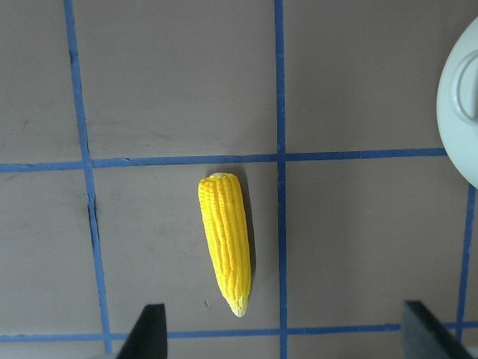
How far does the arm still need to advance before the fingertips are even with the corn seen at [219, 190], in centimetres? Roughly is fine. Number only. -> 28
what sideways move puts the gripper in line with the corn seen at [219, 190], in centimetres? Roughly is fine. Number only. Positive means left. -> 5
